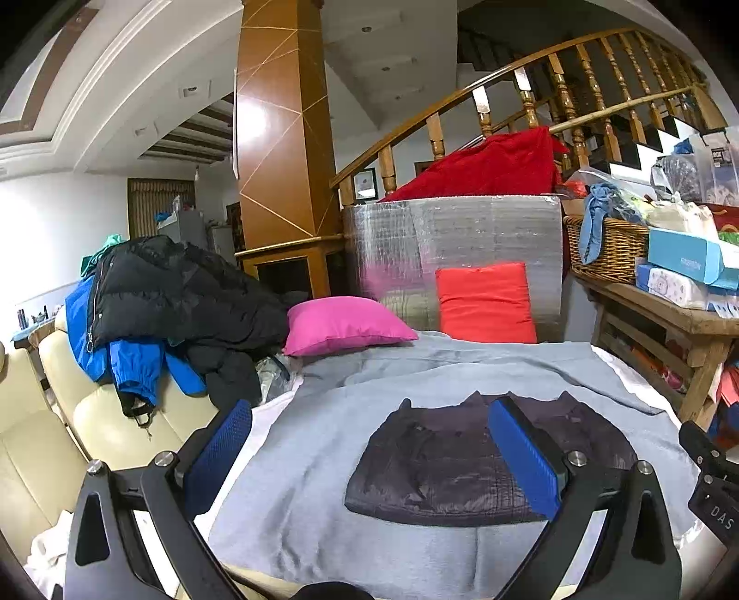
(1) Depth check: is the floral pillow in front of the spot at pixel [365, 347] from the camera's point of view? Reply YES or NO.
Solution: This photo doesn't show any floral pillow.
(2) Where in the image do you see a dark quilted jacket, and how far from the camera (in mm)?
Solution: [443, 466], 416 mm
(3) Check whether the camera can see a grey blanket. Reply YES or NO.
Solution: YES
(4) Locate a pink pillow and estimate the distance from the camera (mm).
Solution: [342, 323], 847 mm
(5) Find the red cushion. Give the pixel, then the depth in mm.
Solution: [484, 302], 1097 mm
